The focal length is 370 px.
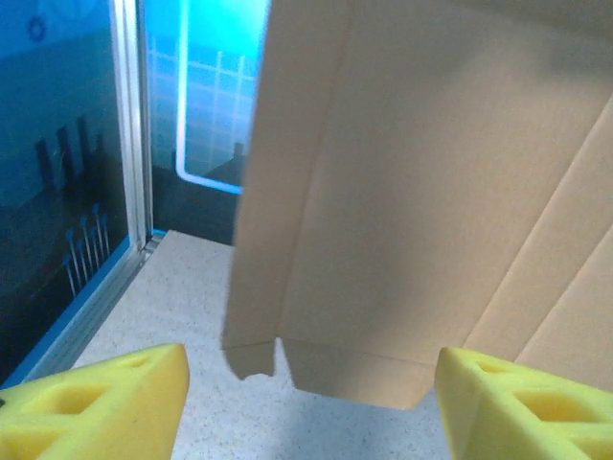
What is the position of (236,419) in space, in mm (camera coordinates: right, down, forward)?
(-104, 281, 550)

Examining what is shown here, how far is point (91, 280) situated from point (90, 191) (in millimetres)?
182

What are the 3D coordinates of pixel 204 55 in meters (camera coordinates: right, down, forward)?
(-0.165, -0.282, 0.600)

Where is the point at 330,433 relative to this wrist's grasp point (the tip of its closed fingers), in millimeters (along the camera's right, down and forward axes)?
(36, 277, 472)

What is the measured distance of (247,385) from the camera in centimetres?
59.4

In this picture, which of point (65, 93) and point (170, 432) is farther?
point (65, 93)

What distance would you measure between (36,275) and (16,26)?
32.4 centimetres

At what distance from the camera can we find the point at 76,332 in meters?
0.611

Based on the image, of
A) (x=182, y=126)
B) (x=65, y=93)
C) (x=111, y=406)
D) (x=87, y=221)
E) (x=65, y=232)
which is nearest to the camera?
(x=111, y=406)

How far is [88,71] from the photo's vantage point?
0.525 meters

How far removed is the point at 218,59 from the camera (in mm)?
602

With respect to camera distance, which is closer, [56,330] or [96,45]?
[96,45]

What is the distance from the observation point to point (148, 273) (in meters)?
0.721

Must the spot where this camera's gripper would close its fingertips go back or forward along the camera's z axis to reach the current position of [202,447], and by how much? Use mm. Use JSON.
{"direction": "forward", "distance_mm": 418}

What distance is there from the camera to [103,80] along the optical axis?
1.856ft

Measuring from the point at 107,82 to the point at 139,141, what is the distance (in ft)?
0.392

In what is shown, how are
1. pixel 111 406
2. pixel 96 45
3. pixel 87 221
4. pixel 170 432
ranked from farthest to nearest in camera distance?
pixel 87 221, pixel 96 45, pixel 170 432, pixel 111 406

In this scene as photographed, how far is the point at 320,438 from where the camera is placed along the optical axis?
0.555 meters

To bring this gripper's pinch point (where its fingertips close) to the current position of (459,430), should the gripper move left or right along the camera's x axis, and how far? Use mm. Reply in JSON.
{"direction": "right", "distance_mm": 32}

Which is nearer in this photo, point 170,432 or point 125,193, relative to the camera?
point 170,432

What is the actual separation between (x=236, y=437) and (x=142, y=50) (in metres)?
0.612

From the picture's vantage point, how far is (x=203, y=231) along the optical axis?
0.823 metres

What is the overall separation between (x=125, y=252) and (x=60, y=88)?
382 millimetres

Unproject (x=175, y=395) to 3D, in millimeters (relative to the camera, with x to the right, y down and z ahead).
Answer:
(-31, 39, 87)

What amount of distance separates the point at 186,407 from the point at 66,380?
0.545 m

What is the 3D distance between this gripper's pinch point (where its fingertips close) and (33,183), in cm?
52.8

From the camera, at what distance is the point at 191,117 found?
0.667 m
